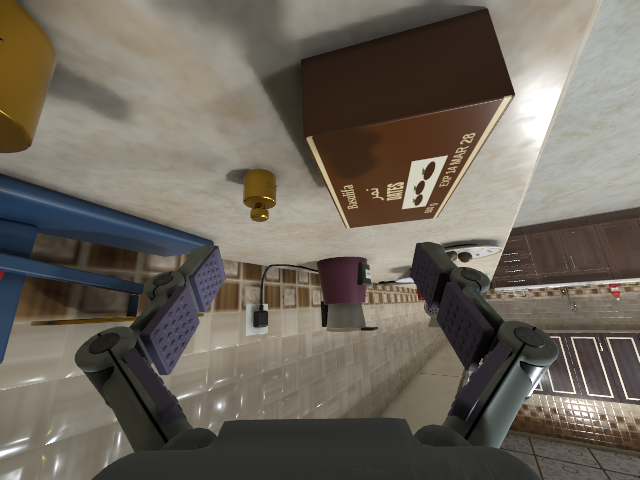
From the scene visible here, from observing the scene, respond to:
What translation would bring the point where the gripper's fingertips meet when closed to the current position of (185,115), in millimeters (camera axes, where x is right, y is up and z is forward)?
(-89, 95, 26)

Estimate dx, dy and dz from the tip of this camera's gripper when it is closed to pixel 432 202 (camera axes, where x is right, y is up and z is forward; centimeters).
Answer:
(9.3, 4.2, 6.2)

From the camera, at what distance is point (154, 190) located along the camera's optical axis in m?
0.26

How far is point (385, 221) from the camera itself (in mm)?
242

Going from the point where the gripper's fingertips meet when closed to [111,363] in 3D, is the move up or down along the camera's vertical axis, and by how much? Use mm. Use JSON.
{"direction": "down", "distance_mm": 25}

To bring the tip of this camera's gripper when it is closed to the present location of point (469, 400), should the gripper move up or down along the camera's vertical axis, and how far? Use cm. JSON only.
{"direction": "down", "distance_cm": 2.9}

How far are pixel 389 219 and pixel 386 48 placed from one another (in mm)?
142

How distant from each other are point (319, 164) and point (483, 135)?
84mm

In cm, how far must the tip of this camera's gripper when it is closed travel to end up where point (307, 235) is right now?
31.4

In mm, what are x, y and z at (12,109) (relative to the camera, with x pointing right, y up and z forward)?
(-123, 52, 99)

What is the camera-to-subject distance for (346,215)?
0.22m

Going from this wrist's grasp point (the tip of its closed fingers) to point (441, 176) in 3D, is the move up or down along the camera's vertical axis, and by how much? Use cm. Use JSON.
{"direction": "up", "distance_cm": 5.3}

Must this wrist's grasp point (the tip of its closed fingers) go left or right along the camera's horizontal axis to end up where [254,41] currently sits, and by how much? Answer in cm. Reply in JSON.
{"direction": "left", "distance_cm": 3.1}

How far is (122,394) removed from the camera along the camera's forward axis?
69 millimetres

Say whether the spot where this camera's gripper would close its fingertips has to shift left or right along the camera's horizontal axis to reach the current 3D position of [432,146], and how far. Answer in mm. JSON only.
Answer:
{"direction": "right", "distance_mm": 60}

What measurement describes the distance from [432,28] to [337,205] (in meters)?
0.12

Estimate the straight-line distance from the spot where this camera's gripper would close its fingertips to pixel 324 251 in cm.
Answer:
44.9

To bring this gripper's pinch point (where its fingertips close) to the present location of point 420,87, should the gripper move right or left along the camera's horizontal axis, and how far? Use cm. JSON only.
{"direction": "right", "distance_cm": 4.6}

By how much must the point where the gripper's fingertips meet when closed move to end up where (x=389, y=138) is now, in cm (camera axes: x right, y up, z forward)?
(3.5, 6.1, -1.8)

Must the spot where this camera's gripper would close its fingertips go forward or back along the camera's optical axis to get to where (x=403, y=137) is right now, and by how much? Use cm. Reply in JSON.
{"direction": "back", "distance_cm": 1.9}
